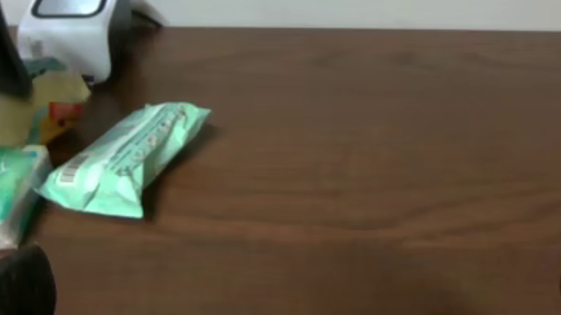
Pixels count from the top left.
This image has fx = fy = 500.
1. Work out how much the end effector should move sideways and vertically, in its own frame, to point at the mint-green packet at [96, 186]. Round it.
Left: 5 in; down: 4 in
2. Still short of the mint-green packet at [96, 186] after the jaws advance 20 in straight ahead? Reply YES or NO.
NO
